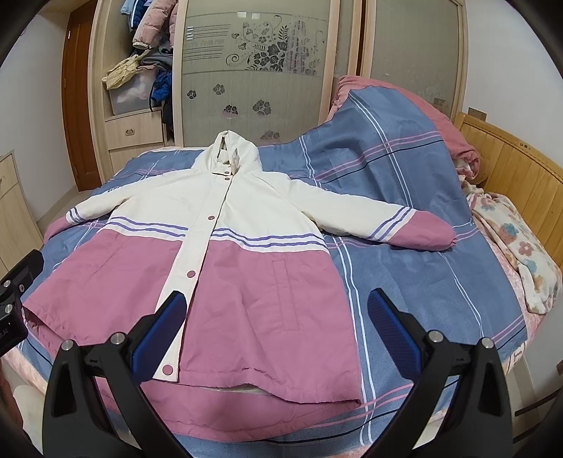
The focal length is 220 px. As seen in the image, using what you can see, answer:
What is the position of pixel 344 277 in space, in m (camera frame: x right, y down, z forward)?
(0.122, 0.086, 0.381)

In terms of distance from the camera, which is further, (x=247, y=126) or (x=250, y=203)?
(x=247, y=126)

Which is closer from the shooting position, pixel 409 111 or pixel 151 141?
pixel 409 111

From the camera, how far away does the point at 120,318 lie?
0.232 m

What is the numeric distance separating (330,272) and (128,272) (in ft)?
1.152

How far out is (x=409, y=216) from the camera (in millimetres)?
512

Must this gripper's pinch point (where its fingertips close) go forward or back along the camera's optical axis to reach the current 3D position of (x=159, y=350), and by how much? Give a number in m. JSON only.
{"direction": "back", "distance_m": 0.056}

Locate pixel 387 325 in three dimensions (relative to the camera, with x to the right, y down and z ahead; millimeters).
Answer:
(52, 45, 85)

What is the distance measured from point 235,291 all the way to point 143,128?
1219 mm

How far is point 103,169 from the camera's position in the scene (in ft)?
3.329

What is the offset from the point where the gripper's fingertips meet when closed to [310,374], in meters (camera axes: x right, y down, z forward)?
(0.038, 0.138, 0.090)

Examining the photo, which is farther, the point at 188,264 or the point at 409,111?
the point at 409,111

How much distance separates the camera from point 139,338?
0.064 meters

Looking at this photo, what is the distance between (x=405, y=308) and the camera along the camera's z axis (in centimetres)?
32.4

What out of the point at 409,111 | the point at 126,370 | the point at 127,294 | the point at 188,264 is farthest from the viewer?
the point at 409,111

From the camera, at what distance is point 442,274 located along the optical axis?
391mm

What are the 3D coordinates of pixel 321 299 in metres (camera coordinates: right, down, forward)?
(0.067, 0.108, 0.320)

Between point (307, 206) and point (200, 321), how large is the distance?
1.148ft

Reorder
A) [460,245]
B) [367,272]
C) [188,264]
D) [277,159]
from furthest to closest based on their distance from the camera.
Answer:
[277,159]
[460,245]
[367,272]
[188,264]

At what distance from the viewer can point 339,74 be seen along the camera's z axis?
90.3 centimetres

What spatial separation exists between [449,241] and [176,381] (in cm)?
64.9

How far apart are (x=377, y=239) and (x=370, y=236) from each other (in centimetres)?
1.8

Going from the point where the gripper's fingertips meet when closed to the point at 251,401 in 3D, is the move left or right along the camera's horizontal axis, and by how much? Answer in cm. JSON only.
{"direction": "left", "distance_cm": 3.1}

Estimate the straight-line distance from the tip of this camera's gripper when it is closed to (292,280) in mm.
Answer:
227

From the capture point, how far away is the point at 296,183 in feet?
1.949

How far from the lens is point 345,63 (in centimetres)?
86.0

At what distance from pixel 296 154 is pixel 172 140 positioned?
75.3 centimetres
